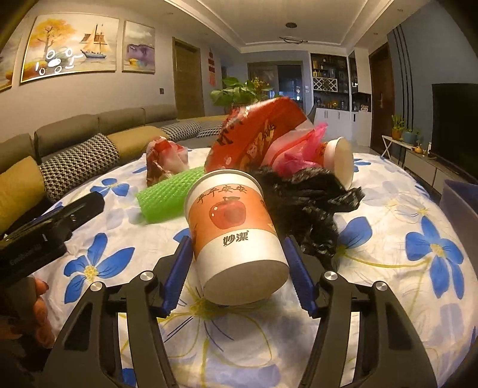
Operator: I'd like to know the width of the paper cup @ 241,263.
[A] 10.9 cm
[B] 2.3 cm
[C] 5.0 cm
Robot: [C] 5.0 cm
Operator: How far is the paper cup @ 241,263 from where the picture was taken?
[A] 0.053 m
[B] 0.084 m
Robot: [B] 0.084 m
